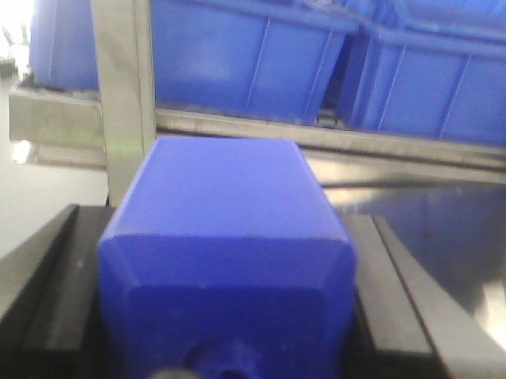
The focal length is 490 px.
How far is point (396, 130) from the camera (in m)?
0.741
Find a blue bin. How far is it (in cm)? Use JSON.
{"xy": [431, 85], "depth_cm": 71.8}
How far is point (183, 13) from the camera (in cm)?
68.0
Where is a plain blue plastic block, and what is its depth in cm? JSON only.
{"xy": [227, 259], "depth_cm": 7.6}
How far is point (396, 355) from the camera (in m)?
0.071
